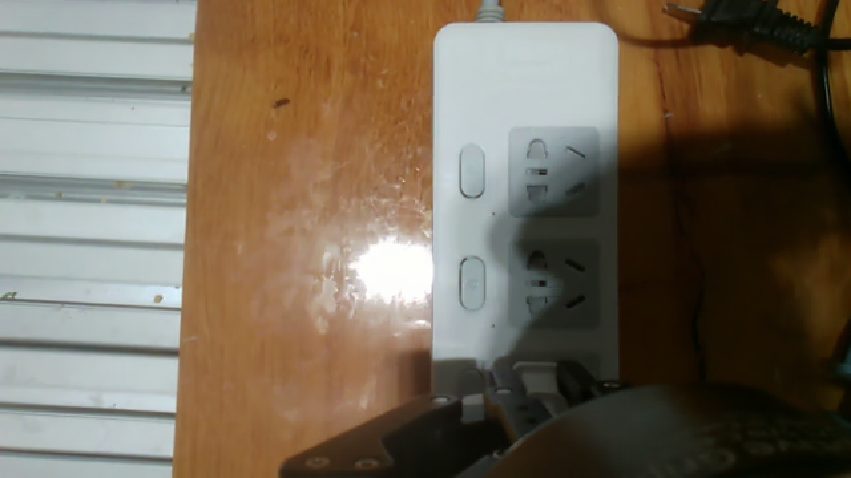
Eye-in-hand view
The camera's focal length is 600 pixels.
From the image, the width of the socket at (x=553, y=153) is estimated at 3 cm.
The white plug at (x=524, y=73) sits 23 cm from the camera.
